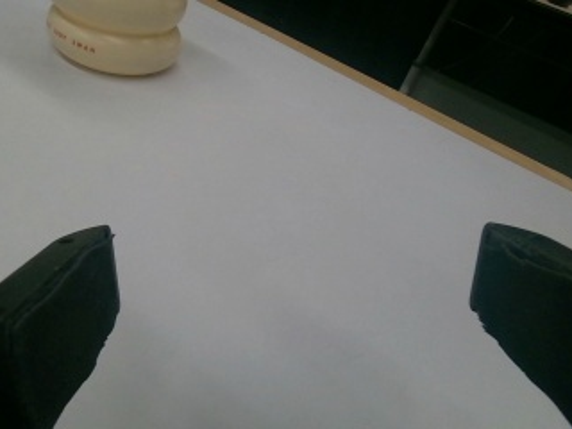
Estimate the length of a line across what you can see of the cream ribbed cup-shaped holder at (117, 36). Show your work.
Real span ≈ 9.6 cm
Edges: (50, 37), (179, 37)
Span in pixels = 179 − 50 = 129 px
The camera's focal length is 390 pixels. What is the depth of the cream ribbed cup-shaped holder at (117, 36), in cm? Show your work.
Depth = focal length × real span / span in pixels = 390 × 9.6 / 129 = 29.0 cm
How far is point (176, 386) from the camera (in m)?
0.149
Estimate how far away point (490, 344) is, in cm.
20.7
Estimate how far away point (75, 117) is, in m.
0.254
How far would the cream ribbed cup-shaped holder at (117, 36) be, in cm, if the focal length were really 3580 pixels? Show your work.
Depth = focal length × real span / span in pixels = 3580 × 9.6 / 129 = 266.4 cm
